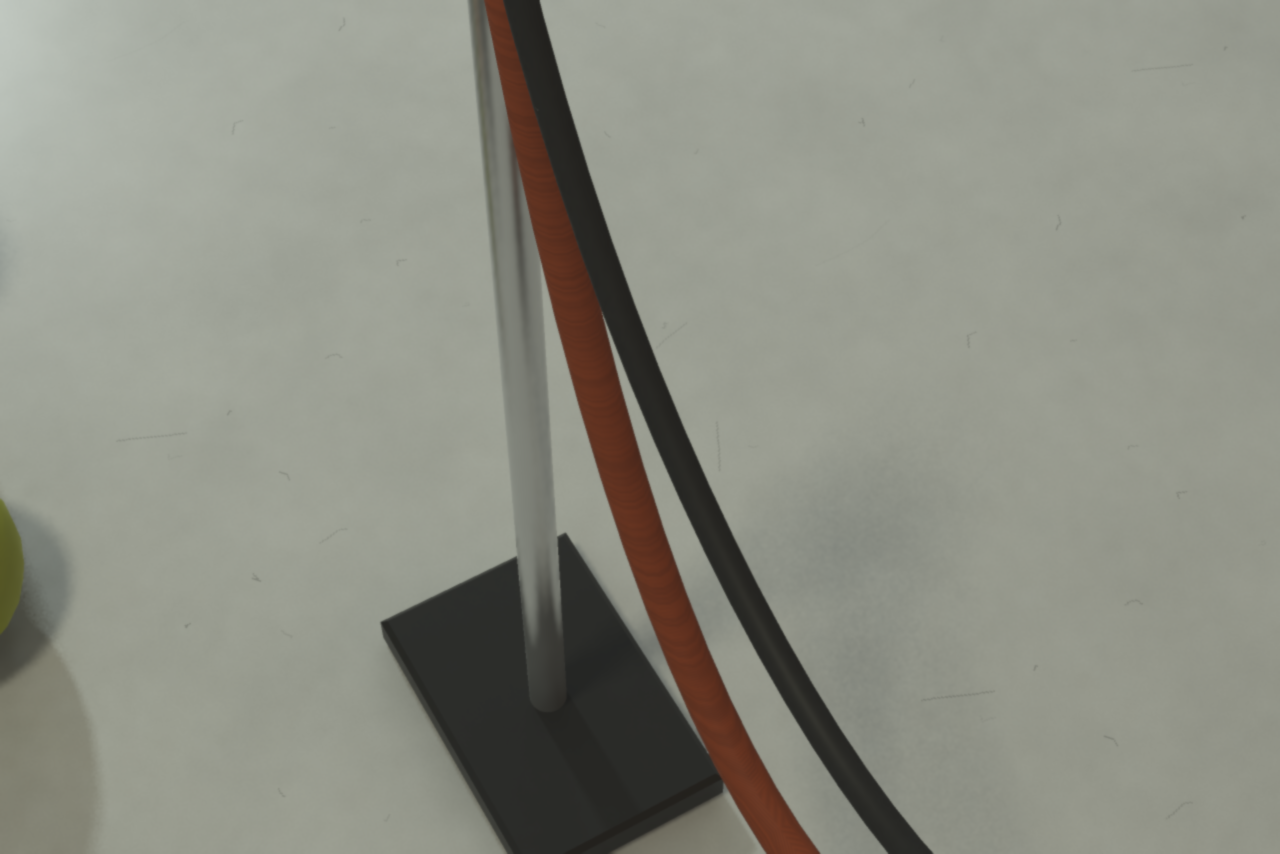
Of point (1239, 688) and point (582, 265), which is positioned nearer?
point (582, 265)

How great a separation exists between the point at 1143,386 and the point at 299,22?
37.2 cm

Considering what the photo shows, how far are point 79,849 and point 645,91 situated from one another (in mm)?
374

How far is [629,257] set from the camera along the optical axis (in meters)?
0.873

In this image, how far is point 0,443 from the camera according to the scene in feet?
2.711

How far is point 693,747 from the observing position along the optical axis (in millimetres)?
743

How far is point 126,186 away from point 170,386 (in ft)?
0.325

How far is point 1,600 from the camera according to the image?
2.444 ft

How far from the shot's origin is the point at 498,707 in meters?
0.751

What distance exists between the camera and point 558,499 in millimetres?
813

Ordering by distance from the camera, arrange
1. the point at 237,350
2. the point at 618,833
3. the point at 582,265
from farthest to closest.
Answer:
the point at 237,350
the point at 618,833
the point at 582,265

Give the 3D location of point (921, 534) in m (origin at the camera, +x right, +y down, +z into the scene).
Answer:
(0.099, 0.038, 0.805)

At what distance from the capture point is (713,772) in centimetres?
73.8

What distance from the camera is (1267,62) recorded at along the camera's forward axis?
928 mm

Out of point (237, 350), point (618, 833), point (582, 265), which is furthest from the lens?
point (237, 350)

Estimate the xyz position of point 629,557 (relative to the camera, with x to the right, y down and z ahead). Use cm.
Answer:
(-0.3, 3.2, 56.1)

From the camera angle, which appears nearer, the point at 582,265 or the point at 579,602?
the point at 582,265

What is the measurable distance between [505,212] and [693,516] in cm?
8.7

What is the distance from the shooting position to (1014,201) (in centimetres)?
88.8

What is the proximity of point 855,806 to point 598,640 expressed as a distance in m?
0.283

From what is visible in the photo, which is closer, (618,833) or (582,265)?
(582,265)

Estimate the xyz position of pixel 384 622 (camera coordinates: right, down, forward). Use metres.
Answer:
(-0.086, 0.066, 0.769)

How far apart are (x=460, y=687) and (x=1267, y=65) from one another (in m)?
0.427
